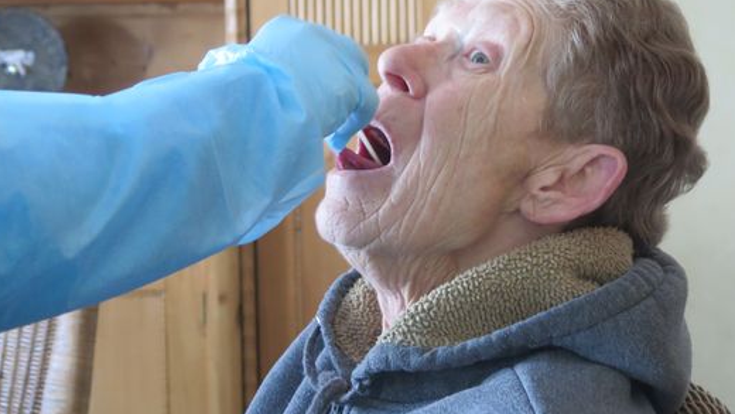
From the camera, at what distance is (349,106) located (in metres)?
1.07

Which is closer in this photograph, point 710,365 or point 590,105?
point 590,105

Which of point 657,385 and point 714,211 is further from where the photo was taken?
point 714,211

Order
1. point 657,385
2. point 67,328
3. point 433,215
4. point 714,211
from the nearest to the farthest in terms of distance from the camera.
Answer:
point 657,385
point 433,215
point 67,328
point 714,211

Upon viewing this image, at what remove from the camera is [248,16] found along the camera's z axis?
2654 mm

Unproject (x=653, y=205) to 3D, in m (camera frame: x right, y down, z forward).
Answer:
(0.28, 0.00, 1.24)

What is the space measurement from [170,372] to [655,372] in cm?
194

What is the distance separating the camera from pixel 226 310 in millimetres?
2784

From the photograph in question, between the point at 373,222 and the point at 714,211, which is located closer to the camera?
the point at 373,222

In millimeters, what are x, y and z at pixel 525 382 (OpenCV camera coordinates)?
(123, 137, 994)

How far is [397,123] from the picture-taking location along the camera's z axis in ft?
4.11

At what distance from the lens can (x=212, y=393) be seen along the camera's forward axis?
9.28 ft

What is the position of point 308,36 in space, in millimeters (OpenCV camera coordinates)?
(-49, -143, 1058)

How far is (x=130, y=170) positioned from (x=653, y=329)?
1.48 feet

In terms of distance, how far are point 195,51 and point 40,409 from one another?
5.80ft

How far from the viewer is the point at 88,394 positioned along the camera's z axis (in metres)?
1.61

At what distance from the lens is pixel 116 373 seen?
112 inches

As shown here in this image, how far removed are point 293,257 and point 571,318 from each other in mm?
1748

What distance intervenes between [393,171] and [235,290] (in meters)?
1.58

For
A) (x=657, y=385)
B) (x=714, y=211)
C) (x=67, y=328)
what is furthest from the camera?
(x=714, y=211)

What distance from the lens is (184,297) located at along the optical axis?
2804 mm

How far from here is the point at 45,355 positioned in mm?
1632

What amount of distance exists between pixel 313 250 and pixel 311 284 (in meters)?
0.07
